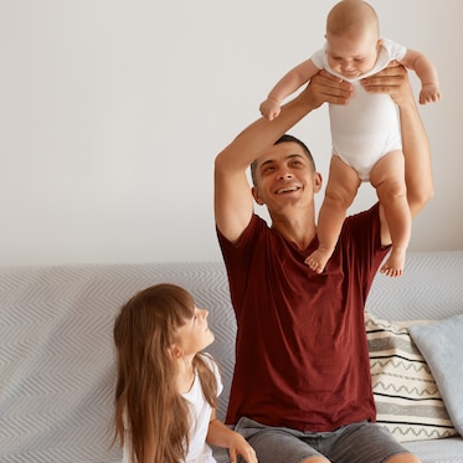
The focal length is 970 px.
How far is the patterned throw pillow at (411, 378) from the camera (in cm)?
255.3
